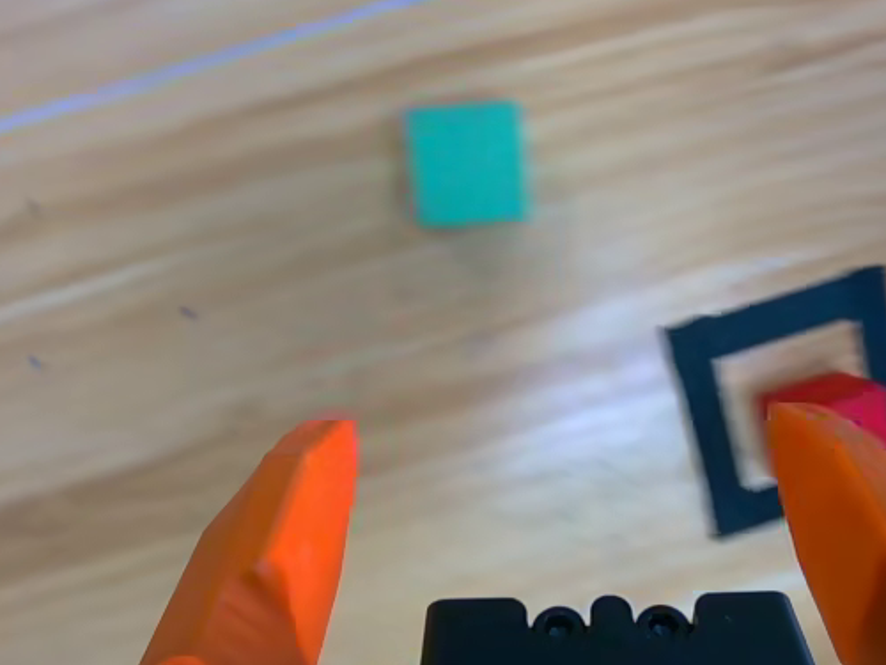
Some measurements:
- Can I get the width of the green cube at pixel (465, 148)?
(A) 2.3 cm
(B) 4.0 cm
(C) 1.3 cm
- B
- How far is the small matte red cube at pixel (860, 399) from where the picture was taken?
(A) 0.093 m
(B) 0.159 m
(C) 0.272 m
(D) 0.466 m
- C
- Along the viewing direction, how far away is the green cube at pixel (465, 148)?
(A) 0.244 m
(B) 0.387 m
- A
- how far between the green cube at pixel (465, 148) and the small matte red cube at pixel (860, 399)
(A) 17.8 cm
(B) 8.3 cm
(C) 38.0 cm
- A
